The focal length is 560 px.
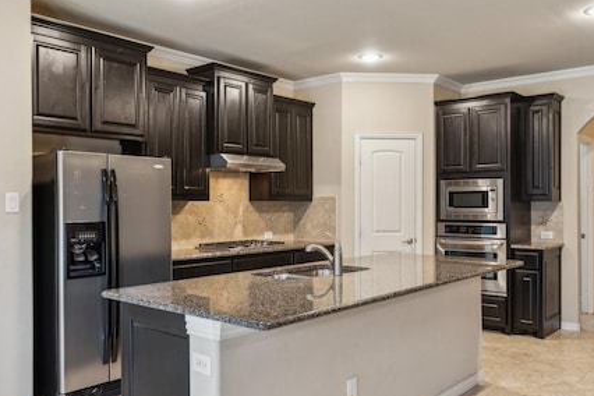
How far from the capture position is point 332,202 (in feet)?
19.6

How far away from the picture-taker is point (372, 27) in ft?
14.1

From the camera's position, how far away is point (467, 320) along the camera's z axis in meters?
3.88

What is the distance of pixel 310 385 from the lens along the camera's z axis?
256 centimetres

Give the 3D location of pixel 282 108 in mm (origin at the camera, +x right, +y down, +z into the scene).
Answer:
(-148, -921, 5736)

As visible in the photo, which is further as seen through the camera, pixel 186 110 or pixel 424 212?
pixel 424 212

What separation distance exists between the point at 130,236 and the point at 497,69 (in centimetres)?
396

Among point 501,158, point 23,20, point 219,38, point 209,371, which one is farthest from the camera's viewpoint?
point 501,158

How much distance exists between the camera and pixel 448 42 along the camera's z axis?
468cm

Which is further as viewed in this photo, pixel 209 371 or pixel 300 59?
pixel 300 59

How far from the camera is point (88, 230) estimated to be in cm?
359

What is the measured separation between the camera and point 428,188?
19.5 feet

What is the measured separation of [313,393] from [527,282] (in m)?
3.52

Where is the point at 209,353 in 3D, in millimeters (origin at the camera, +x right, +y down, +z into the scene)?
(-337, 602, 2165)

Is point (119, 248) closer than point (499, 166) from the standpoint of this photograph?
Yes

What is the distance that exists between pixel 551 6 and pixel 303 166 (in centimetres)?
292

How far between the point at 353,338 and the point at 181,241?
105 inches

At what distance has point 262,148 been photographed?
17.6 ft

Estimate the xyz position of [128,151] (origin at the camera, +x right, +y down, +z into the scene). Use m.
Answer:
(-1.33, -0.37, 4.47)

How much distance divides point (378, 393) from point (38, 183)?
8.21ft

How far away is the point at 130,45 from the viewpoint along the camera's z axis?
4.08 meters

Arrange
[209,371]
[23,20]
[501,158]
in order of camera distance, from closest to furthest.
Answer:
[209,371] < [23,20] < [501,158]

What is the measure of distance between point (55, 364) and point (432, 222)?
154 inches
